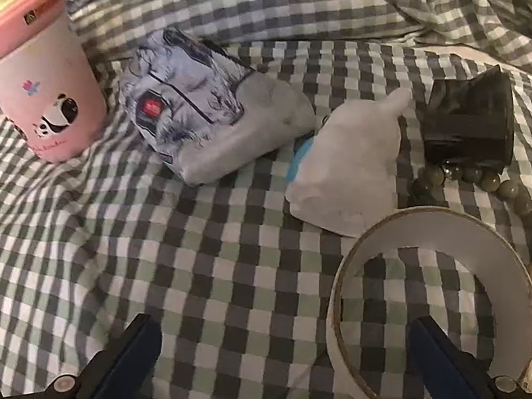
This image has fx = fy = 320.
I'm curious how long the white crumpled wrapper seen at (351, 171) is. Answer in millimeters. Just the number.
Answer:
60
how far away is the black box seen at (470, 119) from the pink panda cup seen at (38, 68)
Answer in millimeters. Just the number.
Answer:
256
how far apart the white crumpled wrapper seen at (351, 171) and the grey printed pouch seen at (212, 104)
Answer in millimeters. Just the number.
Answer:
79
